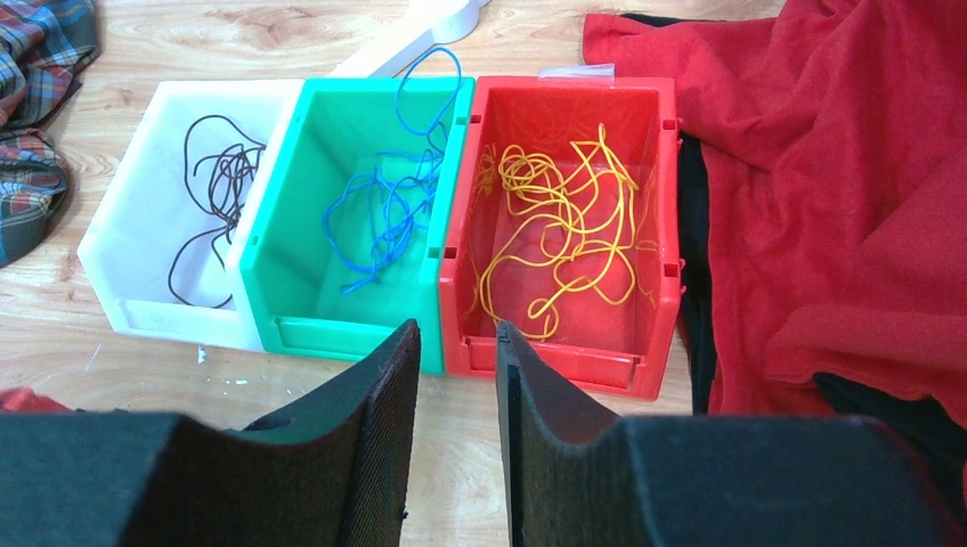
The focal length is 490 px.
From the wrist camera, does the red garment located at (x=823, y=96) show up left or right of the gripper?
Right, no doubt.
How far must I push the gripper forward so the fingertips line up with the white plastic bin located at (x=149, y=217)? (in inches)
About 6.8 inches.
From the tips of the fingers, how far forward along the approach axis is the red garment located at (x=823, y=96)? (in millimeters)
174 millimeters.
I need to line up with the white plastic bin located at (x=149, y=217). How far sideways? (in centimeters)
23.1 centimeters left or so.
